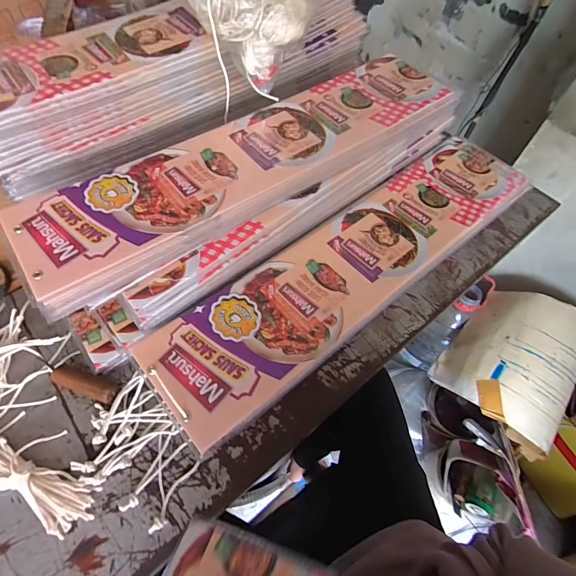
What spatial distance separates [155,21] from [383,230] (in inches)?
15.77

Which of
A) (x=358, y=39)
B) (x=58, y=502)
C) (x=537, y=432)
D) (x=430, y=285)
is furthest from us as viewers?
(x=537, y=432)

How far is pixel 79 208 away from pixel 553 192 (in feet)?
2.928

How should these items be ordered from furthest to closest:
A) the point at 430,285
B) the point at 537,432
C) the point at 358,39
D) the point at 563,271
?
the point at 563,271, the point at 537,432, the point at 358,39, the point at 430,285

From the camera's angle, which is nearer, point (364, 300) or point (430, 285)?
point (364, 300)

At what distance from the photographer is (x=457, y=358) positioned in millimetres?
873

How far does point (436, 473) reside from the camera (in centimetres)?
98.4

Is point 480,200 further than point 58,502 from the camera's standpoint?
Yes

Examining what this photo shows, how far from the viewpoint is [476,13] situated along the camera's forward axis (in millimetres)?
895

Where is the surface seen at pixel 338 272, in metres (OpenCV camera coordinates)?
(0.060, -0.018, 0.418)

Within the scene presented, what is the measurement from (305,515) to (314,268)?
0.421m

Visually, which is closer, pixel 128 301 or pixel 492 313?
pixel 128 301

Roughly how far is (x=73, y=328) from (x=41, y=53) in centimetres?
32.6

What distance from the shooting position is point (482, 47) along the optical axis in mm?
915

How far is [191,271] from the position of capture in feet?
1.191

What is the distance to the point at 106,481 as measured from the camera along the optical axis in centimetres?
32.3

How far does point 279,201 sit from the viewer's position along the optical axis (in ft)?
1.318

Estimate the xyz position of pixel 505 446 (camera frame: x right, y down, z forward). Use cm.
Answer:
(47.9, 34.8, 76.8)

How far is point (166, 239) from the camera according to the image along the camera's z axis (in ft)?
1.120

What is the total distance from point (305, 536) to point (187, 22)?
2.500ft

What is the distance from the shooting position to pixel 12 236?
1.077 ft

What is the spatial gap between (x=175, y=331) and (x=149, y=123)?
11.23 inches

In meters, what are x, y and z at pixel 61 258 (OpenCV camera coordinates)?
(-0.207, -0.027, 0.319)
